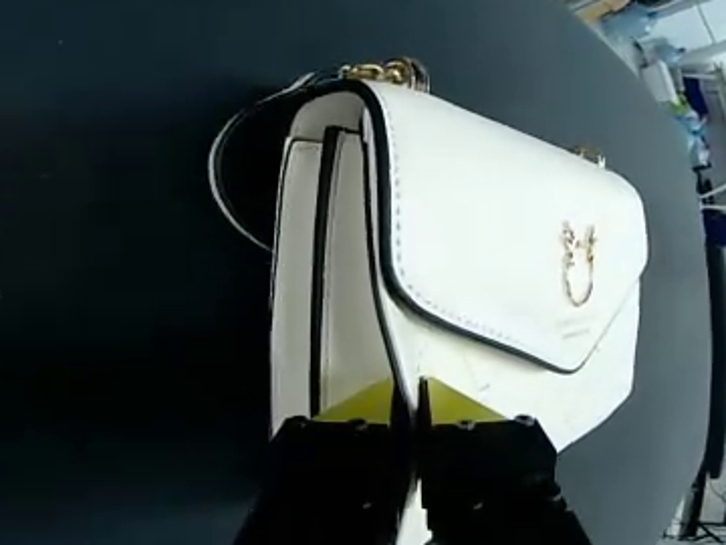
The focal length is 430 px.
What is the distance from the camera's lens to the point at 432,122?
112mm

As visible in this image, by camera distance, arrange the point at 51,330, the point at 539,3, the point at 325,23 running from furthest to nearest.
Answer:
the point at 539,3 → the point at 325,23 → the point at 51,330

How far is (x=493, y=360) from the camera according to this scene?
129mm

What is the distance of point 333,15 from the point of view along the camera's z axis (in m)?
0.175

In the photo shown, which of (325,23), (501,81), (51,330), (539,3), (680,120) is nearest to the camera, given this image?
(51,330)

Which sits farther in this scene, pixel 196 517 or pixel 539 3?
pixel 539 3

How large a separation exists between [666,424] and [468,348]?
480mm

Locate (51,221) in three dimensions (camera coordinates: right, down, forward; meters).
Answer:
(-0.099, -0.013, 0.108)

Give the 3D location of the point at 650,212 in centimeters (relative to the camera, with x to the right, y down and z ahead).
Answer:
(33.1, -6.3, 41.1)

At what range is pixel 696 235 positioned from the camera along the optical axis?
584 millimetres

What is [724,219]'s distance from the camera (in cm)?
315.1

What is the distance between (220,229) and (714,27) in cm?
479.5

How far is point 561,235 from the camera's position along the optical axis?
0.468ft

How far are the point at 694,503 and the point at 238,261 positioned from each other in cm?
563.2

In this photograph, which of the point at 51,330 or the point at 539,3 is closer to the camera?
the point at 51,330

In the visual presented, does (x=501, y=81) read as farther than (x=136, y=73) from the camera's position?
Yes

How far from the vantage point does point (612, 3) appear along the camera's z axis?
796 mm

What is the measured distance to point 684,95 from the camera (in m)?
3.174

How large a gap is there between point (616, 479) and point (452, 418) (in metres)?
0.344

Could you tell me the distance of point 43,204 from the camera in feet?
0.348

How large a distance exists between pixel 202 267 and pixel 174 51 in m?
0.081

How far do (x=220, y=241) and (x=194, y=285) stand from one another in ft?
0.059

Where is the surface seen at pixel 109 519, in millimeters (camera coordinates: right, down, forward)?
(-87, 84, 107)
